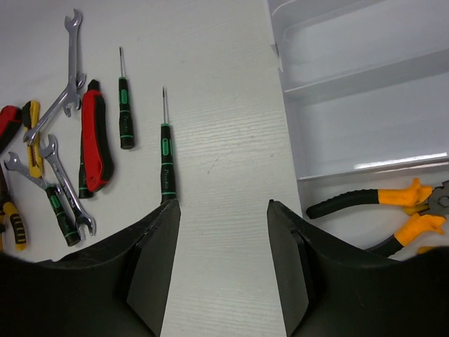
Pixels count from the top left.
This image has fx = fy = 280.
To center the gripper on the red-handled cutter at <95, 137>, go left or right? Left!
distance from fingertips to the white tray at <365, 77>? I'd put it at 18.2cm.
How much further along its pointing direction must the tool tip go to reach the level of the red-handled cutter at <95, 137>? 18.5cm along the approach axis.
